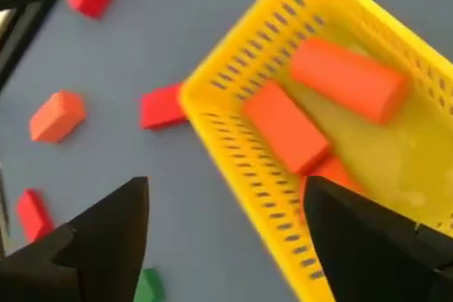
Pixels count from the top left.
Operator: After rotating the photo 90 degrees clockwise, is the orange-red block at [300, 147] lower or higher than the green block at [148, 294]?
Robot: lower
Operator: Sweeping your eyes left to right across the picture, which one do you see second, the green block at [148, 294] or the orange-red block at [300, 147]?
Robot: the orange-red block
